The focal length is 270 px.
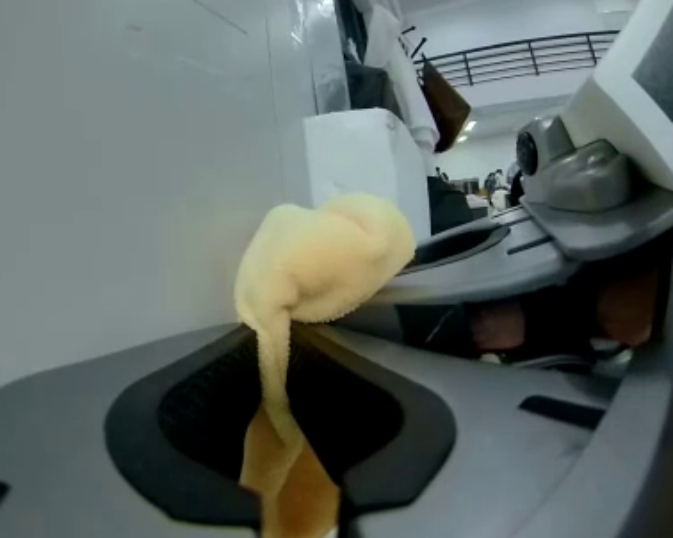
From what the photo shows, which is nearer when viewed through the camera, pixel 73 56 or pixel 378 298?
pixel 73 56

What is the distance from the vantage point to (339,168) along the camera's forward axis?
0.509ft

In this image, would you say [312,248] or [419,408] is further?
[312,248]

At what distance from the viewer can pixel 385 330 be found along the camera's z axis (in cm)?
9.0

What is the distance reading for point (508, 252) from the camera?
0.268ft

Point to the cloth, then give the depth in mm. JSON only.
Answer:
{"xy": [317, 257], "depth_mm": 98}

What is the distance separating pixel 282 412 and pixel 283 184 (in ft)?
0.354

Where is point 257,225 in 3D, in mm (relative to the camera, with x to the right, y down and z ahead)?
(-35, -19, 115)

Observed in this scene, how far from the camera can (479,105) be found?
14.311 feet

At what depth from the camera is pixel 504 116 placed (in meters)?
4.467

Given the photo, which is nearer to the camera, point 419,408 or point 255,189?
point 419,408

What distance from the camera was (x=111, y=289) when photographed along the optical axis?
58mm

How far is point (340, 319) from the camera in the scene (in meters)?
0.113

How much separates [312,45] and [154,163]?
0.432 m

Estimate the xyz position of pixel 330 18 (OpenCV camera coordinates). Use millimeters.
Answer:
(17, -536, 431)

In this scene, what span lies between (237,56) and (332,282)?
0.355ft

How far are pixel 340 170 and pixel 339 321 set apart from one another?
0.295 ft

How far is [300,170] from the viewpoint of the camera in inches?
5.91
